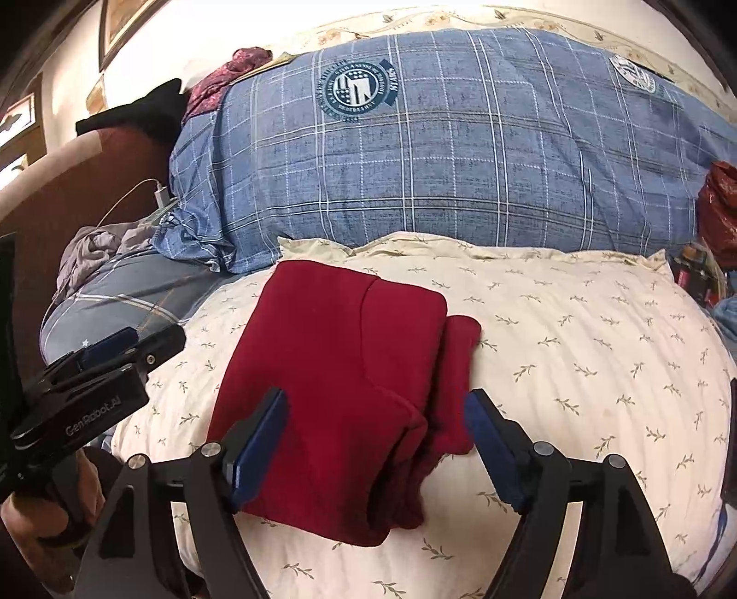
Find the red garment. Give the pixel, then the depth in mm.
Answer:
(341, 378), 196 mm

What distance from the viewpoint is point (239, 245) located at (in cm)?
56.0

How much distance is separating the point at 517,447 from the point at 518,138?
0.460 meters

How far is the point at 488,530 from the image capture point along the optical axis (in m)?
0.133

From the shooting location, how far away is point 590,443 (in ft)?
0.503

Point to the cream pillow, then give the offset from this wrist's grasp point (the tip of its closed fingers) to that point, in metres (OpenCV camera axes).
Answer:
[576, 369], offset (0.185, 0.014, 0.078)

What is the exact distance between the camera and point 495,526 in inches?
5.27

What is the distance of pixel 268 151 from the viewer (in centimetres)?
47.1

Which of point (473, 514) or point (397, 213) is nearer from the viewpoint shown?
point (473, 514)

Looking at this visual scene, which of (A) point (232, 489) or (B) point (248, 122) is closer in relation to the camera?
(A) point (232, 489)

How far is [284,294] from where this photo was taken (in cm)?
25.9

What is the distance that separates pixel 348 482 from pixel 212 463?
95mm

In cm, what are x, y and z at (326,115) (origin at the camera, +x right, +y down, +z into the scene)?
(-8.3, -36.1, 42.0)

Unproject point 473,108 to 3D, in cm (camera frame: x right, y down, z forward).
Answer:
(16.4, -33.4, 35.0)

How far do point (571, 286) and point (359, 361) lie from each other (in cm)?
29.2

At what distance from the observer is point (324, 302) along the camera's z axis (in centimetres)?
25.4

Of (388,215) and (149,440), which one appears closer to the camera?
(149,440)

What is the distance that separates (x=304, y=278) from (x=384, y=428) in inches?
6.72

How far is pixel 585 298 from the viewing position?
0.917ft
